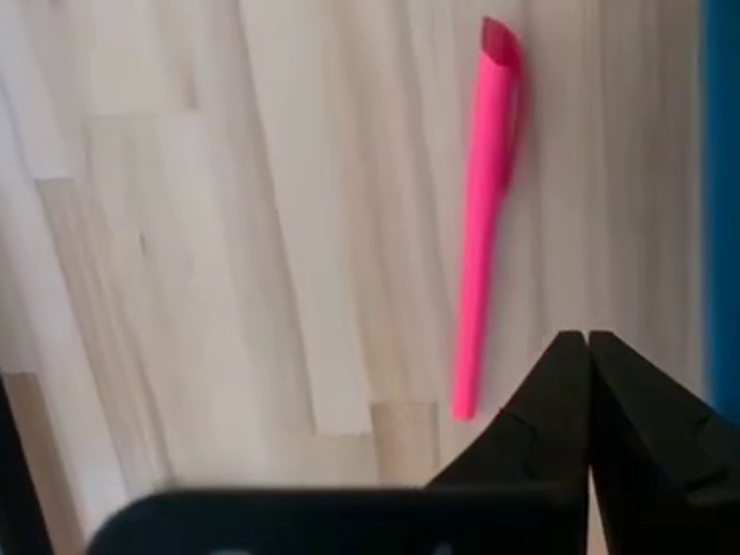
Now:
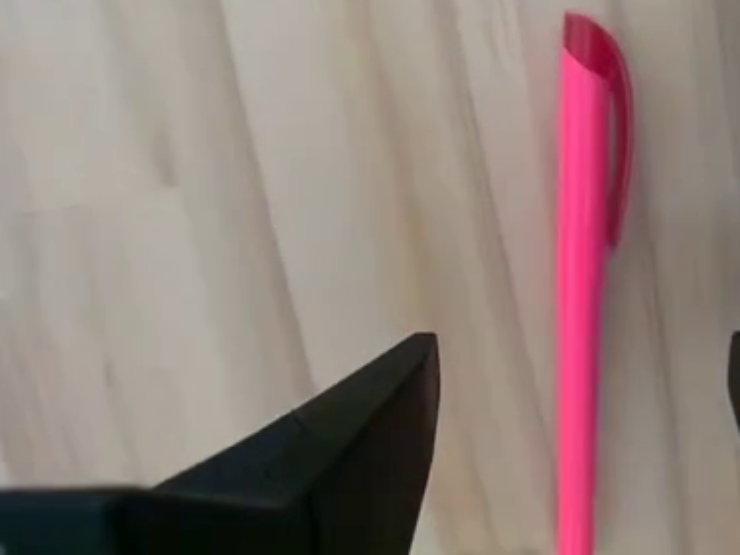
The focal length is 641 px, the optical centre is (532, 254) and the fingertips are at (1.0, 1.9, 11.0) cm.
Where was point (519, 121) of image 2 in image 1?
[447, 88]
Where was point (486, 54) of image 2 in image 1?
[427, 38]
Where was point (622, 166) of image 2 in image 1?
[519, 129]
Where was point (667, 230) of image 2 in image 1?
[549, 178]
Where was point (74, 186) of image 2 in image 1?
[124, 101]
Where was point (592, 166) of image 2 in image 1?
[494, 130]
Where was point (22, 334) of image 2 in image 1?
[83, 206]
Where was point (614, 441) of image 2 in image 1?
[497, 324]
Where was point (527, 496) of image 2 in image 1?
[433, 361]
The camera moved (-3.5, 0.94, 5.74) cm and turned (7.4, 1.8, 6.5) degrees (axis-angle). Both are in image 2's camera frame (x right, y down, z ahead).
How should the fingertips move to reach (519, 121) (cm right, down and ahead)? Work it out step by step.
In image 1: (447, 88)
Lens distortion: small
Corrected for the turn = (447, 88) rotated by (-7.4, -1.8, -6.5) degrees = (415, 185)
Parallax in x = 415 - 519 = -104 px
Pixels from centre = 415 - 532 = -117 px
Depth = (focal length × move right - pixels from centre × move ahead) / parallax = (641 × (-3.5) - (-117) × 5.74) / (-104) = (-2243.5 - (-671.58)) / (-104) = -1571.92 / (-104) = 15.1 cm
Right of the camera = (x - centre x) × depth / focal length = (519 - 532) × 15.1 / 641 = -0.3 cm
Down from the camera = (y - centre y) × depth / focal length = (121 - 254) × 15.1 / 641 = -3.1 cm
Offset = (right, down, depth) - fingertips = (-0.3, -3.1, 15.1) - (1.0, 1.9, 11.0) = (-1.3, -5.0, 4.1) cm
Between the fingers? no
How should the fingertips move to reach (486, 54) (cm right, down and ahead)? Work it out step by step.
In image 1: (427, 38)
Lens distortion: small
Corrected for the turn = (427, 38) rotated by (-7.4, -1.8, -6.5) degrees = (391, 139)
Parallax in x = 391 - 486 = -95 px
Pixels from centre = 391 - 532 = -141 px
Depth = (focal length × move right - pixels from centre × move ahead) / parallax = (641 × (-3.5) - (-141) × 5.74) / (-95) = (-2243.5 - (-809.34)) / (-95) = -1434.16 / (-95) = 15.1 cm
Right of the camera = (x - centre x) × depth / focal length = (486 - 532) × 15.1 / 641 = -1.1 cm
Down from the camera = (y - centre y) × depth / focal length = (54 - 254) × 15.1 / 641 = -4.7 cm
Offset = (right, down, depth) - fingertips = (-1.1, -4.7, 15.1) - (1.0, 1.9, 11.0) = (-2.1, -6.6, 4.1) cm
Between the fingers? no
